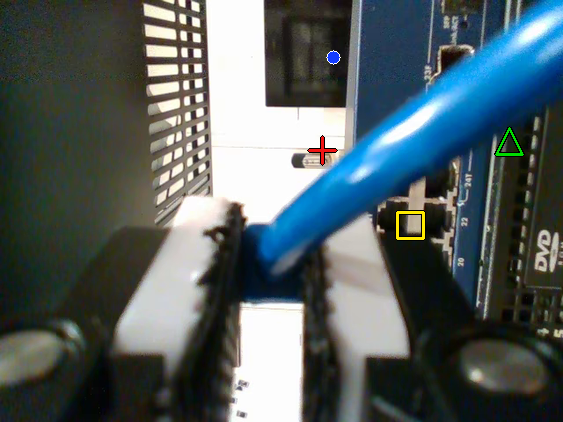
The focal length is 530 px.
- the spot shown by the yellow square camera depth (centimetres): 18.1
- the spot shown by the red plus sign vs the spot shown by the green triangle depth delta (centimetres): 268.1
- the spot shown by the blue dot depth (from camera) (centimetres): 264.4
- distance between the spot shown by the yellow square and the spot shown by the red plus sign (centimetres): 268.3
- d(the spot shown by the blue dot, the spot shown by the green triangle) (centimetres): 259.2
